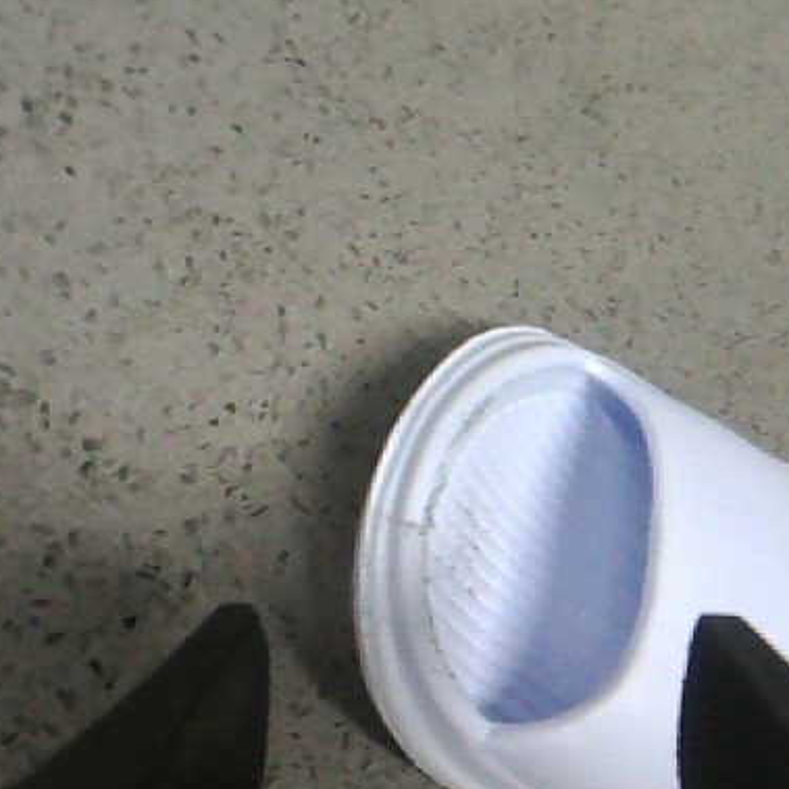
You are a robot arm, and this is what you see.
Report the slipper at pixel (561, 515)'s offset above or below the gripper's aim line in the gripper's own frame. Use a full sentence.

For the arm to point straight at the slipper at pixel (561, 515), its up/down shift in the gripper's frame is 1.0 in down.

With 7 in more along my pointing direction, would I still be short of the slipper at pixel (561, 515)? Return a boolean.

false

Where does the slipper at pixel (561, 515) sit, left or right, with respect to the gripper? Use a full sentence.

Relative to the gripper, the slipper at pixel (561, 515) is on the right.

